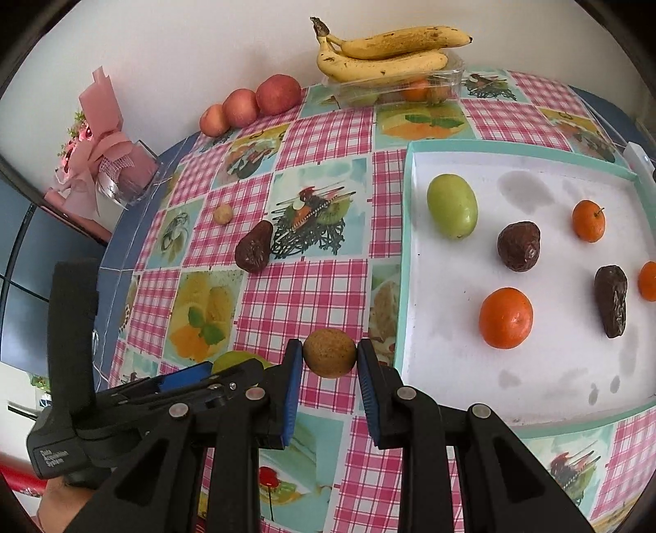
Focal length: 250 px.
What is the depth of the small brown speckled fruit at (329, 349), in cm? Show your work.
Physical size ≈ 2.4 cm
Opposite edges: (329, 328), (329, 377)
Size in the image = 377 − 328 = 49 px
Distance = focal length × physical size / size in the image = 250 × 2.4 / 49 = 12.2 cm
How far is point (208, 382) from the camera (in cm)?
13.1
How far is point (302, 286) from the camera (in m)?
0.220
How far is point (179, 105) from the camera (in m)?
0.421
